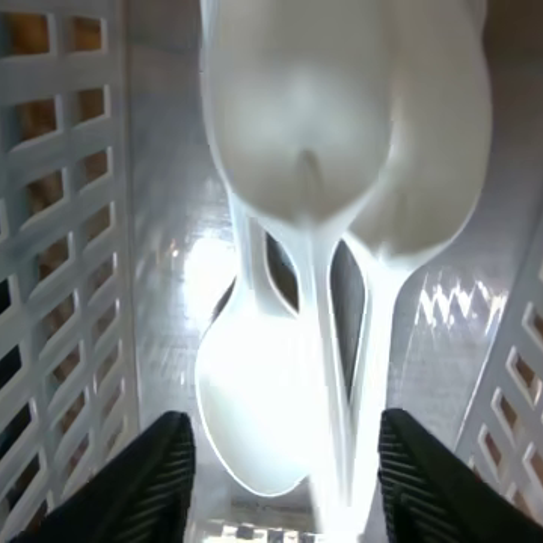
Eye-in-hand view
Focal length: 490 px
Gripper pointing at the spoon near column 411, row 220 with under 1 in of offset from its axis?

No.

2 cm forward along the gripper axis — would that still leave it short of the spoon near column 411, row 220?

Yes.

